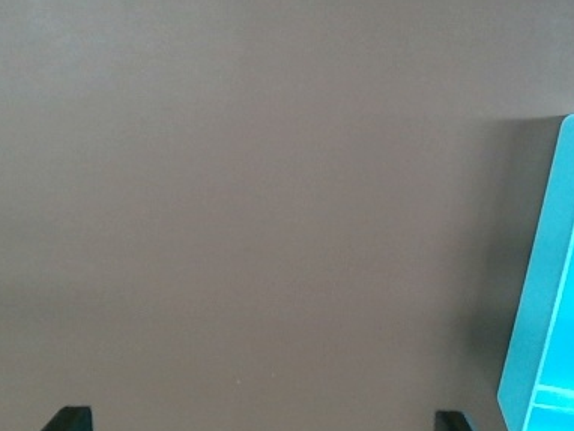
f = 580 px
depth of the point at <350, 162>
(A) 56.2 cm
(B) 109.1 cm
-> (A)
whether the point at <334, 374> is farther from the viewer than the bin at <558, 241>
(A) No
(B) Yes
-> (B)
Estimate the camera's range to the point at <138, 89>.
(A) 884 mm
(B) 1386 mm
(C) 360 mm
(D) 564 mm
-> (D)
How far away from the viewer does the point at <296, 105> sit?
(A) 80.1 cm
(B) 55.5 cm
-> (B)
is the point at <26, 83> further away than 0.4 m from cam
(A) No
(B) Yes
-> (B)
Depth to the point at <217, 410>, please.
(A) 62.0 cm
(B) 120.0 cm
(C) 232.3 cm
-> (A)
